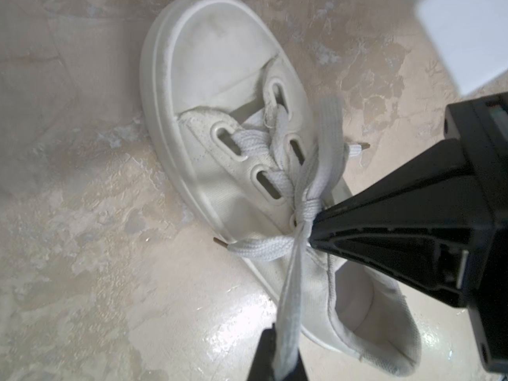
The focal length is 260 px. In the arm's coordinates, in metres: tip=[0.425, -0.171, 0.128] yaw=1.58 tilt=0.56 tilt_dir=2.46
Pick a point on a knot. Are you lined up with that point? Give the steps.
Knot: at (306, 211)
Where the gripper would land: (219, 261)
Error right in the image: about 0.029 m
Error up in the image: about 0.042 m
Image right, in the arm's axes = (cos(yaw), sin(yaw)) = (cos(1.58), sin(1.58)) = (-0.009, 1.000)
Image up, in the arm's axes = (-sin(yaw), cos(yaw)) = (-1.000, -0.009)
Move = error right * image right + error up * image up = 0.029 * (-0.009, 1.000) + 0.042 * (-1.000, -0.009) = (-0.042, 0.029) m
New position = tip + move = (0.425, -0.171) + (-0.042, 0.029) = (0.383, -0.142) m
Length of the move = sqrt((-0.042)^2 + 0.029^2) = 0.051 m
Lined up (within 0.02 m)? 0.051 >= 0.02, so no
